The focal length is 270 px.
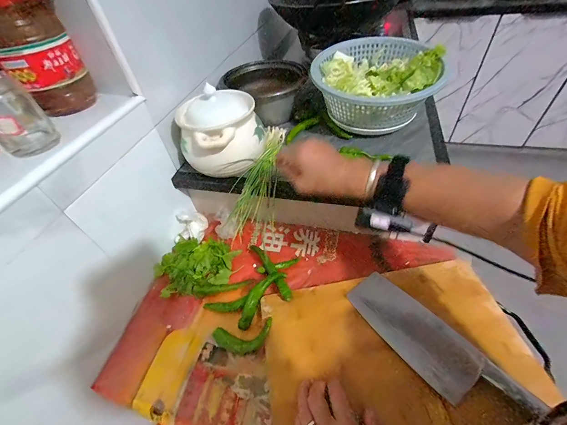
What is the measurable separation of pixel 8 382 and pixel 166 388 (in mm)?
711

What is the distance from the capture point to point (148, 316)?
20.34 inches

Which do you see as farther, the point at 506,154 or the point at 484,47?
the point at 506,154

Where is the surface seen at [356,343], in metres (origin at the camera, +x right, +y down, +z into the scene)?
(0.119, 0.212, 0.430)

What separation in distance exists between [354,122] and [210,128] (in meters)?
0.307

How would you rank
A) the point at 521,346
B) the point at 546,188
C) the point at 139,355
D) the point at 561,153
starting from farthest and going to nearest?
the point at 561,153, the point at 139,355, the point at 521,346, the point at 546,188

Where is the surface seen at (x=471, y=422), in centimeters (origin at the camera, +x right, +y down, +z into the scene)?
(24.4, 27.1, 34.4)

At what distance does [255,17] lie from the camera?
2.860ft

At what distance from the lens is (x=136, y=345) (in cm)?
47.8

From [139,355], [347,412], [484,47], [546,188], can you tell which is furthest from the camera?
[484,47]

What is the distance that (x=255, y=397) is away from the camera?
41.0 cm

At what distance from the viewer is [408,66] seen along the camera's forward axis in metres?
0.577

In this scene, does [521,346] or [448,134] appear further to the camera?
[448,134]

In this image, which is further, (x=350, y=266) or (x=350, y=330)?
(x=350, y=266)

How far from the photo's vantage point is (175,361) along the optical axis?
18.42 inches

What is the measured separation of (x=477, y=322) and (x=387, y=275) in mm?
150

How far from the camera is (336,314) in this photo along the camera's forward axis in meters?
0.463

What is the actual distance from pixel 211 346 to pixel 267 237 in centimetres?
24.5

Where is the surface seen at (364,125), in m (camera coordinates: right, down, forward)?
(0.175, -0.187, 0.575)

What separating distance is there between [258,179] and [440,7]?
1.641m

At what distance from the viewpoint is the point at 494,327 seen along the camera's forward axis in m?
0.426

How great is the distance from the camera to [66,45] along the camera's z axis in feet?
1.278

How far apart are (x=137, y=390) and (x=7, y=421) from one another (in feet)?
2.141
